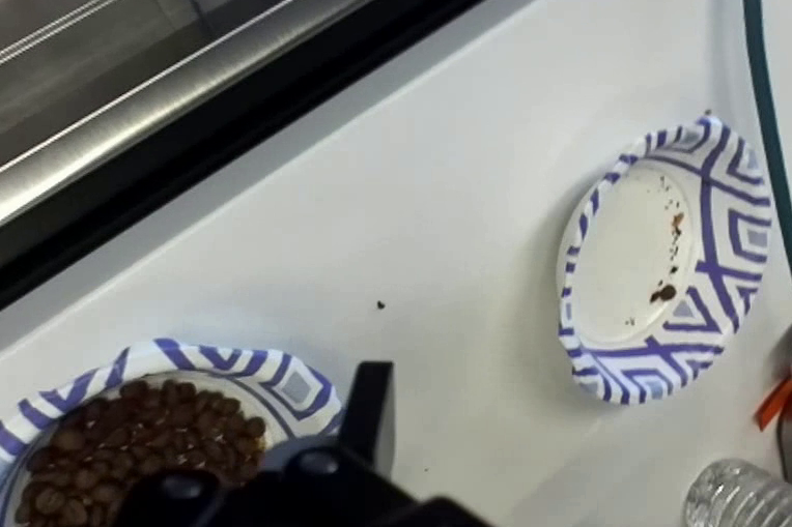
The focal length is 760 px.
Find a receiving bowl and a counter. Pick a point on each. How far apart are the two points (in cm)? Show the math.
Receiving bowl: pixel (625, 257), depth ~ 40.3 cm
Counter: pixel (457, 204), depth ~ 34.2 cm
Difference in the image plane ~ 9.1 cm
Depth difference = 40.3 - 34.2 = 6.1 cm
Total distance = sqrt(difference in the image plane**2 + depth difference**2) = sqrt(9.1**2 + 6.1**2) = 11.0 cm
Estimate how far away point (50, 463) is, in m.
0.273
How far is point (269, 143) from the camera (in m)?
0.301
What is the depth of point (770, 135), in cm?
39.7
